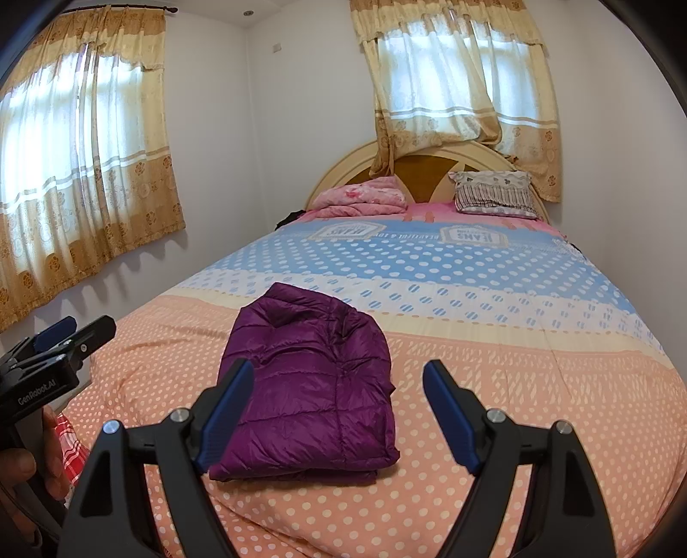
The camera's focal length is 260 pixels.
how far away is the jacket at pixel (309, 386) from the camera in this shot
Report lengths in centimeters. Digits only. 30
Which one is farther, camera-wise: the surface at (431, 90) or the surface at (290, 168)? surface at (290, 168)
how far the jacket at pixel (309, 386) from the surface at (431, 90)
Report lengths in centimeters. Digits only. 198
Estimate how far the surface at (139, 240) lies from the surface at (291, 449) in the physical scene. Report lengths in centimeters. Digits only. 169
